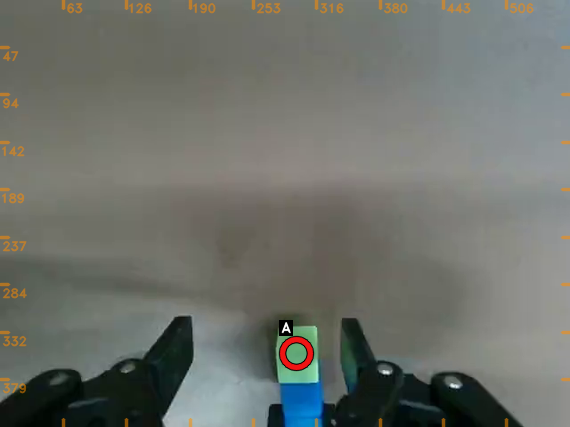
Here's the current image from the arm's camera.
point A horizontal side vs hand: right
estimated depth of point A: 15.4 cm
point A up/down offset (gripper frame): down: 1.0 cm
